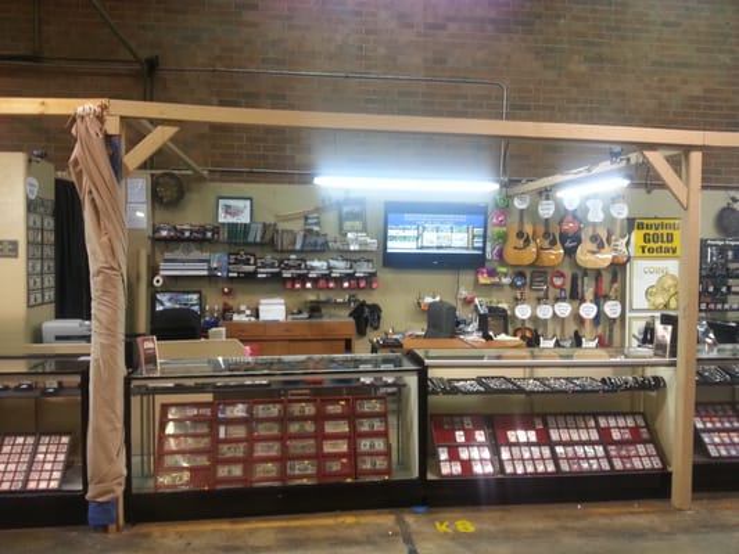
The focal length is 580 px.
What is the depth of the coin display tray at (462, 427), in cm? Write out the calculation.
Edges: (431, 429), (487, 429)
Physical span ≈ 38.3 cm
Span in pixels = 487 - 431 = 56 px
Depth = focal length · physical span / span in pixels = 580 · 38.3 / 56 = 396.7 cm
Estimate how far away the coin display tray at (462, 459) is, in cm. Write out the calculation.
Edges: (438, 462), (494, 461)
Physical span ≈ 37.0 cm
Span in pixels = √((494 - 438)² + (462 - 461)²) = 56 px
Depth = focal length · physical span / span in pixels = 580 · 37.0 / 56 = 383.2 cm
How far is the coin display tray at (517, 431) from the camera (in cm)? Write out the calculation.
Edges: (494, 431), (546, 430)
Physical span ≈ 36.1 cm
Span in pixels = √((546 - 494)² + (431 - 430)²) = 52 px
Depth = focal length · physical span / span in pixels = 580 · 36.1 / 52 = 402.7 cm
